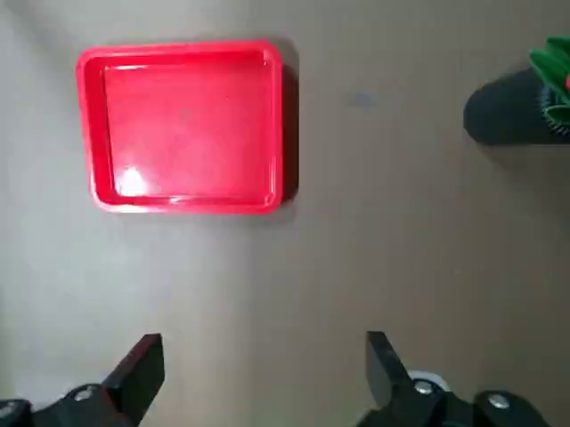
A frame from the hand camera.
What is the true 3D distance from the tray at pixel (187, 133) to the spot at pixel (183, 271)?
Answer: 243 mm
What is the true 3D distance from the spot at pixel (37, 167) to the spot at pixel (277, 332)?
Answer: 523 mm
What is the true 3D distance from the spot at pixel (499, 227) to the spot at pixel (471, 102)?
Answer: 202 mm
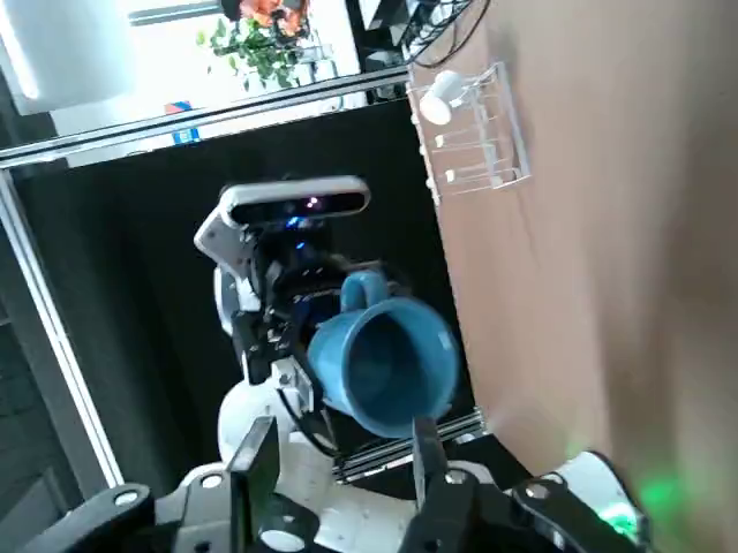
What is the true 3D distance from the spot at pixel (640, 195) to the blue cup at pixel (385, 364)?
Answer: 505 mm
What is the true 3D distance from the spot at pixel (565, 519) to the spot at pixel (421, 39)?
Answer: 1253 mm
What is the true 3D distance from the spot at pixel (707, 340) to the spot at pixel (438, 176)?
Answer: 602 mm
